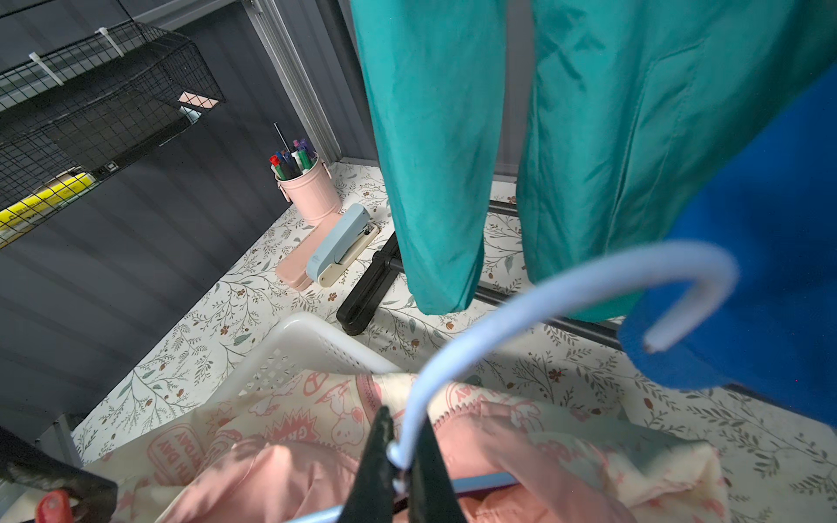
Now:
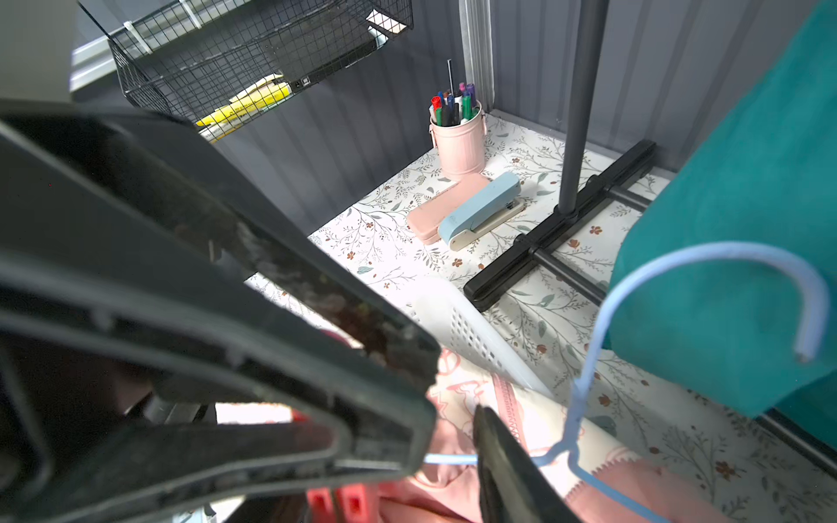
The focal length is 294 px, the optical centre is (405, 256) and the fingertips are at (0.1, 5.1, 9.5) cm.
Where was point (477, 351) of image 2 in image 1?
[350, 365]
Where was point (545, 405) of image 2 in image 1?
[400, 378]
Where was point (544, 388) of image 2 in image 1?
[397, 368]
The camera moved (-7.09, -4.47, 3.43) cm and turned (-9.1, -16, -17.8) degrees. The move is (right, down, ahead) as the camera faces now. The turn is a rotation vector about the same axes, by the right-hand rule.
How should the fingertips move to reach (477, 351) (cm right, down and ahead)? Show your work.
In image 1: (350, 365)
Lens distortion: small
With the camera's turn undone = (350, 365) rotated by (9.1, 16, 17.8) degrees = (411, 305)
Parallax in x = 411 - 477 = -66 px
Pixels from centre = 411 - 405 = 6 px
Depth = (focal length · move right - pixels from centre · move ahead) / parallax = (294 · (-7.09) - 6 · 3.43) / (-66) = (-2084.46 - 20.58) / (-66) = -2105.04 / (-66) = 31.9 cm
Right of the camera ≈ 7.8 cm
Down from the camera ≈ 9.5 cm
Offset = (right, down, depth) - fingertips = (7.8, 9.5, 31.9) - (0.1, 5.1, 9.5) = (7.7, 4.4, 22.4) cm
Between the fingers? no
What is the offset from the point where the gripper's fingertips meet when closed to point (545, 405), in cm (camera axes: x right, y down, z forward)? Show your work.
In image 1: (400, 378)
Lens distortion: small
With the camera's turn undone = (400, 378) rotated by (9.1, 16, 17.8) degrees = (451, 334)
Parallax in x = 451 - 545 = -94 px
Pixels from centre = 451 - 405 = 46 px
Depth = (focal length · move right - pixels from centre · move ahead) / parallax = (294 · (-7.09) - 46 · 3.43) / (-94) = (-2084.46 - 157.78) / (-94) = -2242.24 / (-94) = 23.9 cm
Right of the camera ≈ 11.4 cm
Down from the camera ≈ 11.2 cm
Offset = (right, down, depth) - fingertips = (11.4, 11.2, 23.9) - (0.1, 5.1, 9.5) = (11.3, 6.1, 14.4) cm
Between the fingers? no
